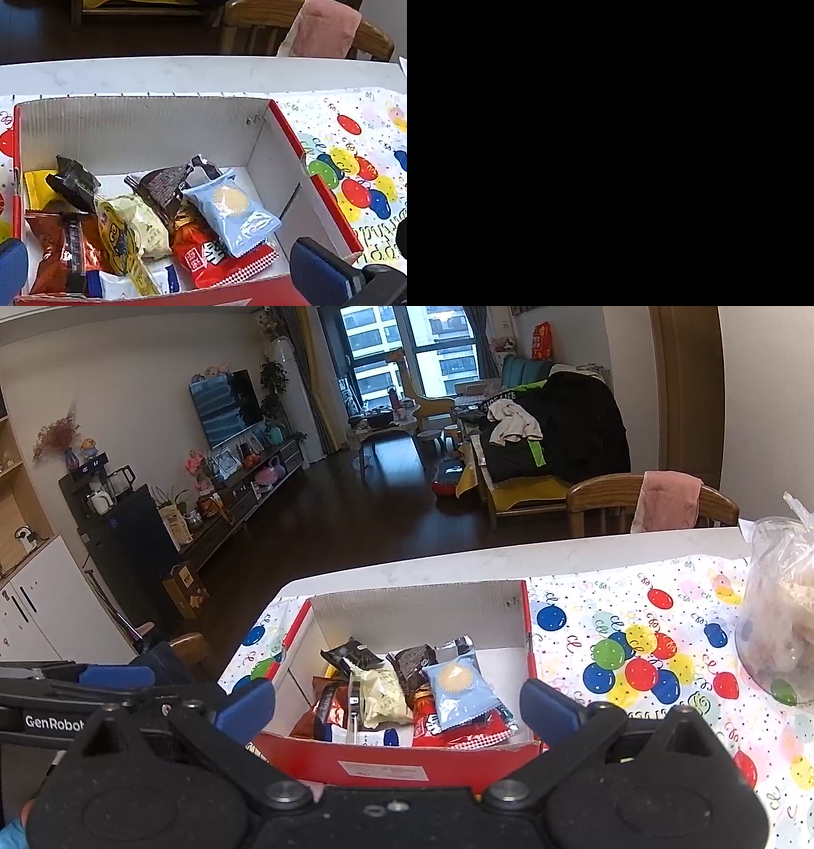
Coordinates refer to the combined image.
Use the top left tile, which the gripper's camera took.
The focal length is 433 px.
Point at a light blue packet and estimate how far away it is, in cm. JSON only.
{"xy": [234, 214], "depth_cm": 39.5}
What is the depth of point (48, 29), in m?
2.11
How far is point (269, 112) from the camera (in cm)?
47.3
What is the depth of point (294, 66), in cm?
75.3
